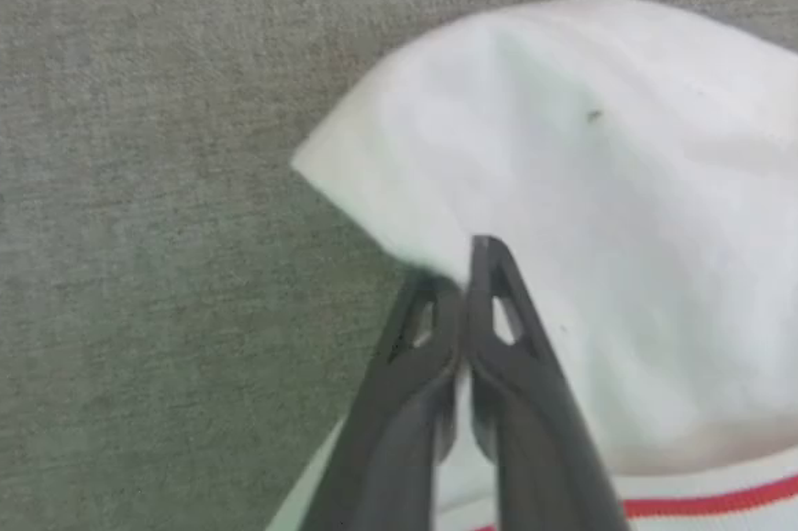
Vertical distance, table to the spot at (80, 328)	0.0 cm.
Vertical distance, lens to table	11.5 cm.
